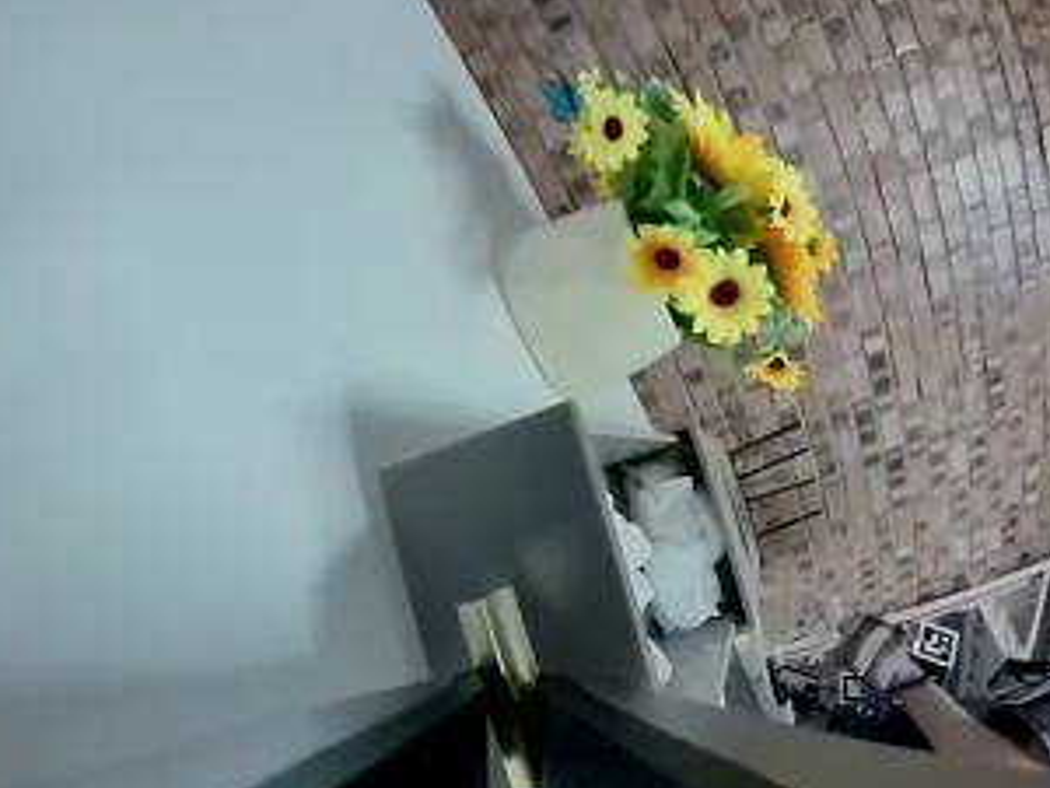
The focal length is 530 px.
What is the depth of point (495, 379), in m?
0.236
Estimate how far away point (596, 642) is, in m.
0.123
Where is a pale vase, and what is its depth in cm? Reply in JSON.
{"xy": [589, 323], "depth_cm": 26.9}
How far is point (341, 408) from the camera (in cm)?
14.5
